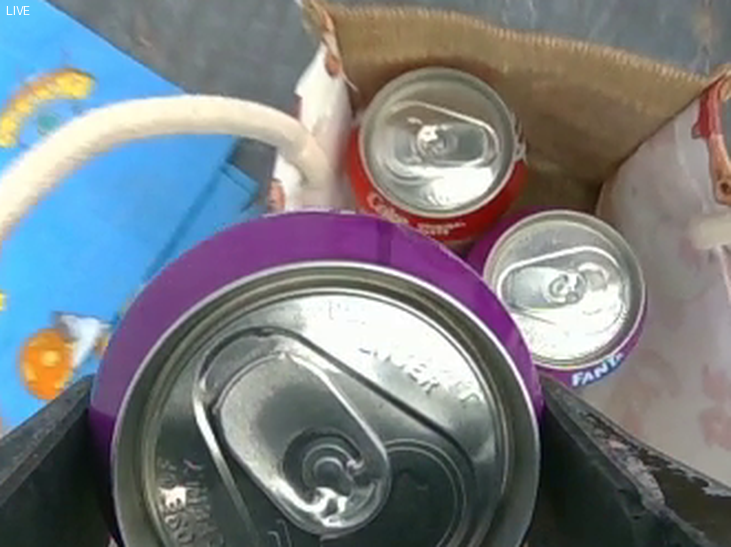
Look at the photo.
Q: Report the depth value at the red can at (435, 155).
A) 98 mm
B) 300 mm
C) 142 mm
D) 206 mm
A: B) 300 mm
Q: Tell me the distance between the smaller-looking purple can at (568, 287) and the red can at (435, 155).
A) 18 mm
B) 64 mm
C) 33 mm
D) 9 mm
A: B) 64 mm
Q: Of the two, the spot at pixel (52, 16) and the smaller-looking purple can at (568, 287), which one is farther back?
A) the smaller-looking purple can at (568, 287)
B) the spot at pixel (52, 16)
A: B) the spot at pixel (52, 16)
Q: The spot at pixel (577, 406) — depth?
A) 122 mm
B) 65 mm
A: A) 122 mm
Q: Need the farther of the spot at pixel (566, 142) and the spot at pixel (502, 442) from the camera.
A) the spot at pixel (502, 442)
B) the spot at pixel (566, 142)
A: B) the spot at pixel (566, 142)
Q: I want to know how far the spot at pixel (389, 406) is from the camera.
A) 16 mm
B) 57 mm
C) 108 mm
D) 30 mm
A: C) 108 mm
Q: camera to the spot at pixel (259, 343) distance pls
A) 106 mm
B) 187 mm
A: A) 106 mm
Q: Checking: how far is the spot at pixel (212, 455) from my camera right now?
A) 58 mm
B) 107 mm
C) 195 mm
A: B) 107 mm
